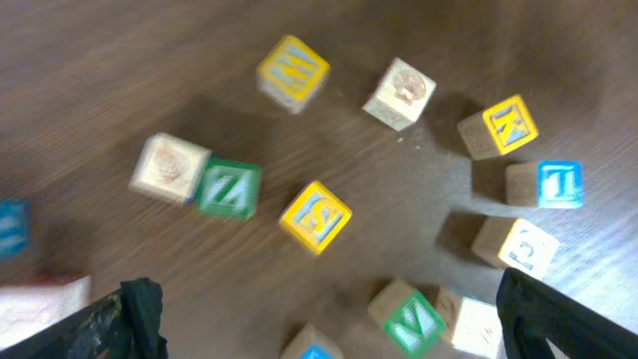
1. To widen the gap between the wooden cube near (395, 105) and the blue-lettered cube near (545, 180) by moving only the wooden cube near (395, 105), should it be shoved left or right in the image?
left
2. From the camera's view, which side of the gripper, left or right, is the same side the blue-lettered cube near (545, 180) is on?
right
